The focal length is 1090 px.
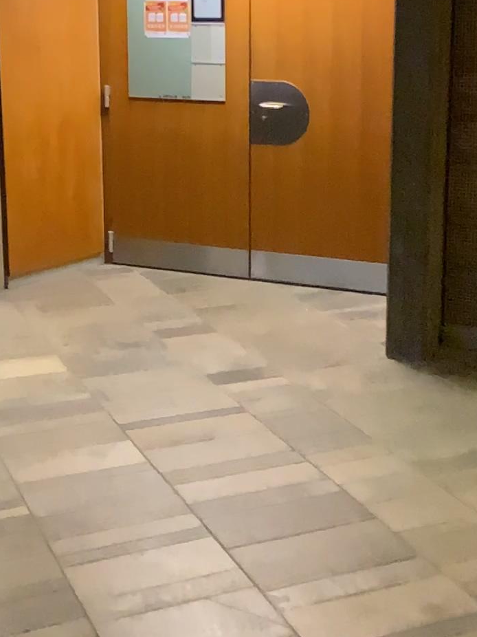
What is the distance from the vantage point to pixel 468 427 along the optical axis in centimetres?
408

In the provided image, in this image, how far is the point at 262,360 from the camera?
4832mm

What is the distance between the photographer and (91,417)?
415cm

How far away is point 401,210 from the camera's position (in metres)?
4.78

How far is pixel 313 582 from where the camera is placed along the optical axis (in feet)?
9.87

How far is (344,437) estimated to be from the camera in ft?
13.1

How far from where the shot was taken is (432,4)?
460cm

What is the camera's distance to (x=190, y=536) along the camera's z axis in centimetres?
326

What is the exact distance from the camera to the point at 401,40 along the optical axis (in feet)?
15.3
